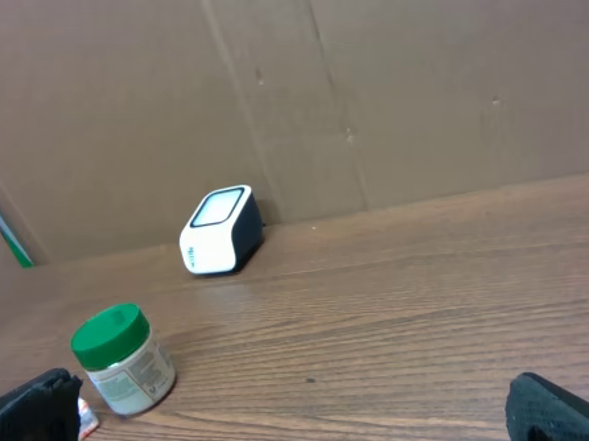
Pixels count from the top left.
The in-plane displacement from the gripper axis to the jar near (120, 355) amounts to 0.160 metres left and 0.177 metres down.
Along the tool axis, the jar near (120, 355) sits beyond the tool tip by 0.220 metres.
